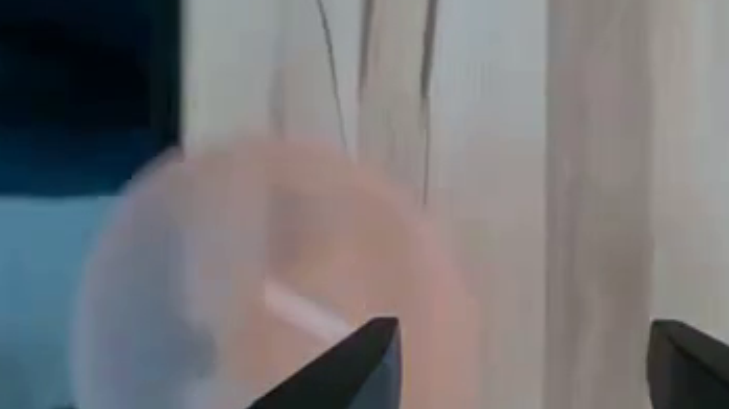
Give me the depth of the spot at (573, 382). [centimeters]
29.8 centimeters
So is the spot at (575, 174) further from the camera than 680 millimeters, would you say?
no
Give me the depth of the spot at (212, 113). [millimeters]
394 millimeters
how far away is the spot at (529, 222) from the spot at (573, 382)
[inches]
3.0 inches
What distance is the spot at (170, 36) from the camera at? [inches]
16.1 inches
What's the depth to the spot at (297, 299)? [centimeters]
36.7 centimeters
